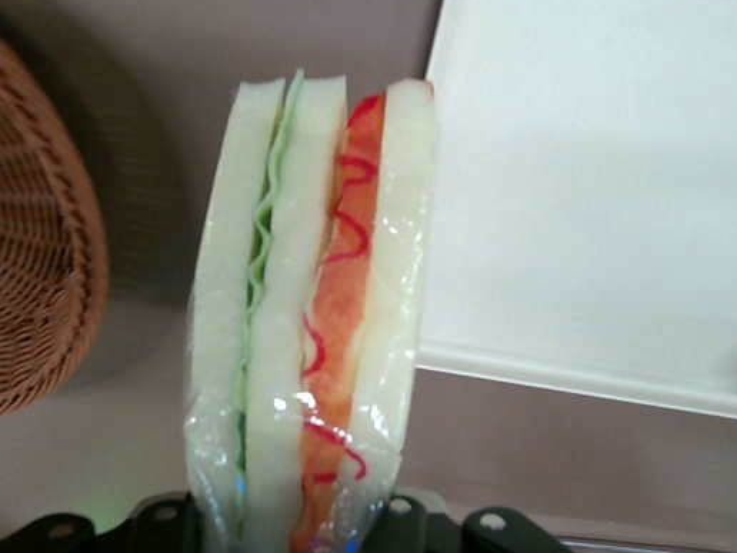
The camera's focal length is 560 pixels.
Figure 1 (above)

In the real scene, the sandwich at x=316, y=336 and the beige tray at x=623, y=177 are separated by 280 millimeters, point to point.
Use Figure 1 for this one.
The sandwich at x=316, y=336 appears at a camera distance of 115 millimeters.
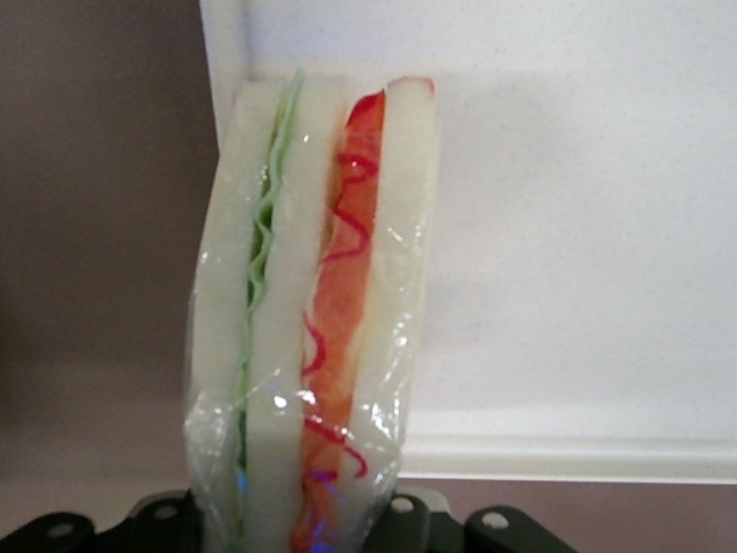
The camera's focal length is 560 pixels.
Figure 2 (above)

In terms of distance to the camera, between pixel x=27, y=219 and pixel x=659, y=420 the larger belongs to pixel x=659, y=420.
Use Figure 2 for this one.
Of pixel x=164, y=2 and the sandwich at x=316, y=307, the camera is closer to the sandwich at x=316, y=307.
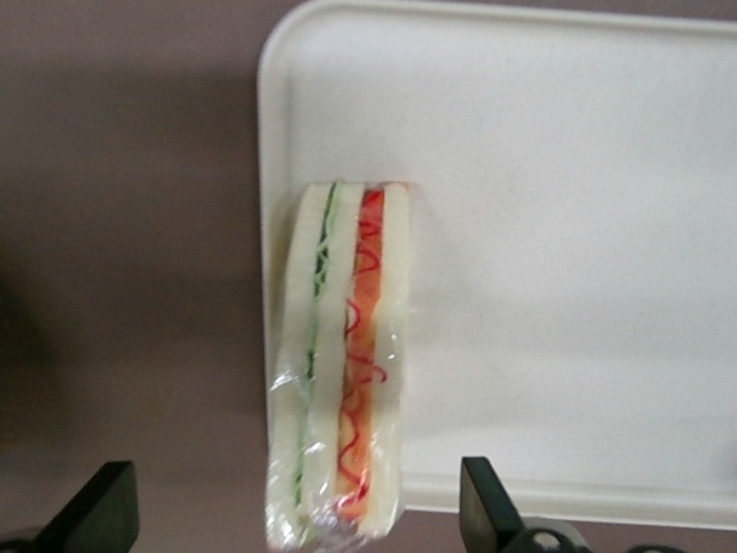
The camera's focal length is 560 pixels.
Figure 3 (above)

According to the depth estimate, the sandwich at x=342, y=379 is 205 millimeters from the camera.
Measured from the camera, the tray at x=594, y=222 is 256 millimeters away.
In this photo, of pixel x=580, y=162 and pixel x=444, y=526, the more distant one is pixel x=444, y=526.
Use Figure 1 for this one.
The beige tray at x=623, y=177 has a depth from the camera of 331 millimeters.
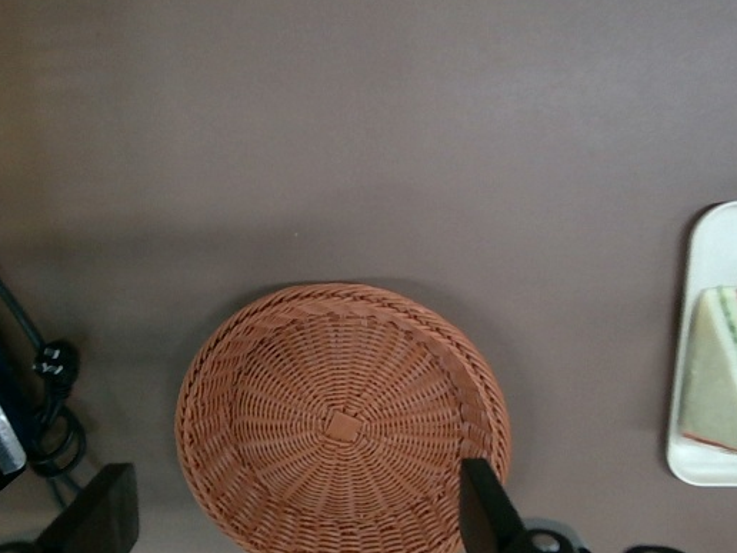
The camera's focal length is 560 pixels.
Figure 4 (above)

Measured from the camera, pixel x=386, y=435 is 517 millimeters away.
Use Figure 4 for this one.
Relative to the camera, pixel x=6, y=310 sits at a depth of 526 millimeters.
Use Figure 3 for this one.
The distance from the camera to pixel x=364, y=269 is 219 millimeters.
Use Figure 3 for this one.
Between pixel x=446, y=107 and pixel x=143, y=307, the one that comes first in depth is pixel x=446, y=107.
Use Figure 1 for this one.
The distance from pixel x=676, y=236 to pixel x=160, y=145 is 322 millimeters.
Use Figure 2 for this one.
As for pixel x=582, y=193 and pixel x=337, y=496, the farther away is pixel x=582, y=193.
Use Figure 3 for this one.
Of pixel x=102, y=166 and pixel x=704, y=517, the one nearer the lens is pixel x=102, y=166.
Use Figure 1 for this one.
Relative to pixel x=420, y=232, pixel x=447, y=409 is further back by 303 millimeters.
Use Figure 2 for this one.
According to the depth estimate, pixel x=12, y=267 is 227 millimeters from the camera.
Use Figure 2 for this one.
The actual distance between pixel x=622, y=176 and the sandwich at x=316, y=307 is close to 139 millimeters.
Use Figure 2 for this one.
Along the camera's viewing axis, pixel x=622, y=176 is 199 millimeters out.
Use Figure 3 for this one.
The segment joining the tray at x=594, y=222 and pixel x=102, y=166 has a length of 230 millimeters.
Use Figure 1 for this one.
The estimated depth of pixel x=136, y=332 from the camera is 391 millimeters.
